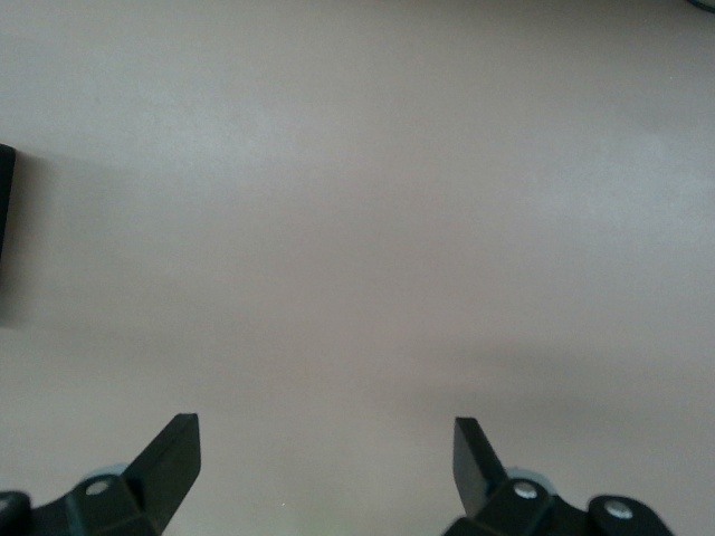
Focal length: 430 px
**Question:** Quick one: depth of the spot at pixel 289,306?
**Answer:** 617 mm

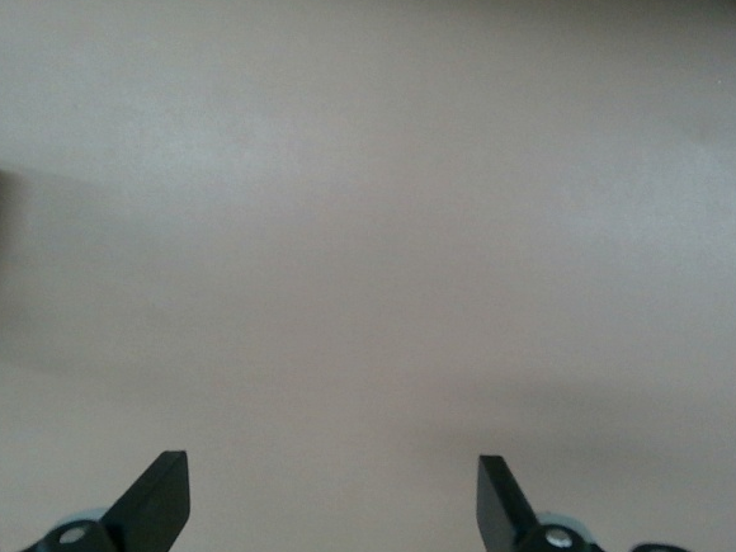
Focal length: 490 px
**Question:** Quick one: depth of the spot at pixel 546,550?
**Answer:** 100 mm

